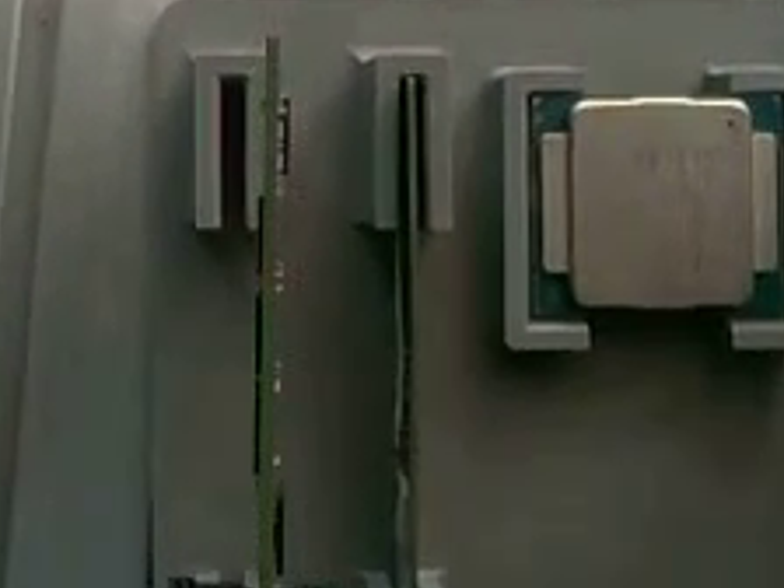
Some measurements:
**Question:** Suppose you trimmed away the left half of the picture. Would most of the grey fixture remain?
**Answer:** Yes

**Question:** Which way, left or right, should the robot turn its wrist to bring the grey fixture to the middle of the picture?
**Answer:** Right

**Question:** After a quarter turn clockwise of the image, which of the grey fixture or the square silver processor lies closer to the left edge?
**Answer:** The grey fixture

